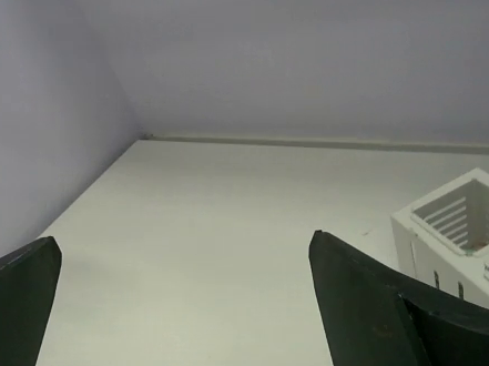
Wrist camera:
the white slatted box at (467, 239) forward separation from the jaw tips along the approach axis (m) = 0.172
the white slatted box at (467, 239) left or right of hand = right
